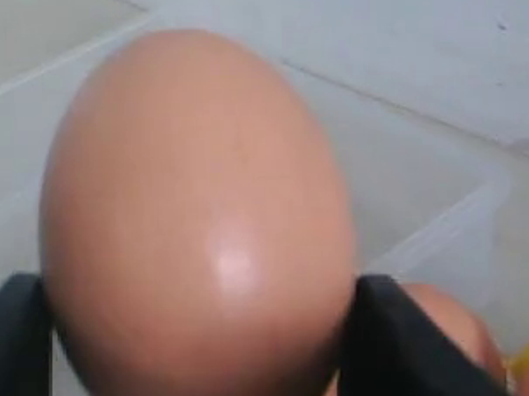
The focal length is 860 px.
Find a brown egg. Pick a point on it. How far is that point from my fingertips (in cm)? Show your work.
Where the fingertips would meet: at (203, 337), depth ≈ 12.0 cm
Brown egg: at (199, 245), depth ≈ 10.0 cm
Forward = object depth - fingertip depth = 10.0 - 12.0 = -2.0 cm
Right of the fingertips ≈ 0.0 cm
Down from the fingertips ≈ -1.6 cm
Straight-line distance = √(forward² + right² + down²) = √((-2.0)² + 0.0² + (-1.6)²) = 2.6 cm
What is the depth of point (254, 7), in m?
0.54
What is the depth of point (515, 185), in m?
0.39
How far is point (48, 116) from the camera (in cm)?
49.6
